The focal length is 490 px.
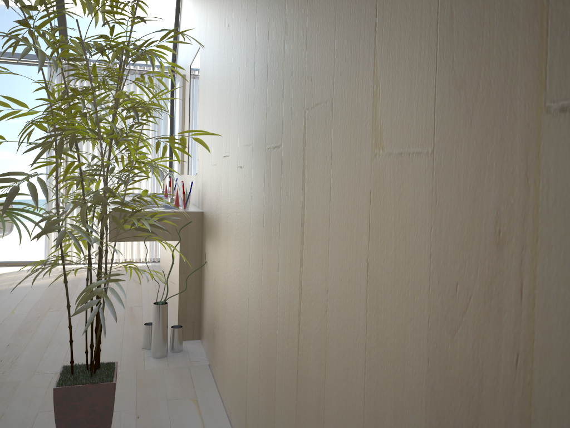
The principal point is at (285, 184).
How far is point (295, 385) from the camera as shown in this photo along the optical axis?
122 cm

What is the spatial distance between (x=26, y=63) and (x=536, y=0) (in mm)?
5413

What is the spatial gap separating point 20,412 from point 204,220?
1280 mm

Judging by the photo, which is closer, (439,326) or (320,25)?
(439,326)

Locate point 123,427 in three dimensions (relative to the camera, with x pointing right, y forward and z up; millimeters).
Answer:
(-633, 1936, -955)

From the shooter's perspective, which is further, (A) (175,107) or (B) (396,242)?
(A) (175,107)

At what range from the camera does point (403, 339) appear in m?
0.74

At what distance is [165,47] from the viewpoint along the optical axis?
184 cm

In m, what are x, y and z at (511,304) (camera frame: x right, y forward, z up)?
(0.24, 0.53, -0.13)

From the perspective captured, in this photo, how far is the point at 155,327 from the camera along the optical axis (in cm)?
266

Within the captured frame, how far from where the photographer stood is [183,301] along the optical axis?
2.93 m

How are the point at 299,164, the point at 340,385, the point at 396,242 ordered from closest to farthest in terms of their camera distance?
the point at 396,242, the point at 340,385, the point at 299,164

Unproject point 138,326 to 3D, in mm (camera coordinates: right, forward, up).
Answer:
(-948, 3184, -919)

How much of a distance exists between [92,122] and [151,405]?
1.24 m

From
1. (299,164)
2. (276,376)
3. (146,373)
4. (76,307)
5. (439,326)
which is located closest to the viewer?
(439,326)

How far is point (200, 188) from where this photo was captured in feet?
10.2

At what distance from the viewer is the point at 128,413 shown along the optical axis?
205 centimetres

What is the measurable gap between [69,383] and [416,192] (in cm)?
151

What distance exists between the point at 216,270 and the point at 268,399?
1041 mm

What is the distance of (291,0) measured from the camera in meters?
1.31

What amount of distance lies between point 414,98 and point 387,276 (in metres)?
0.28

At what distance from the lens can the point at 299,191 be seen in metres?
1.22
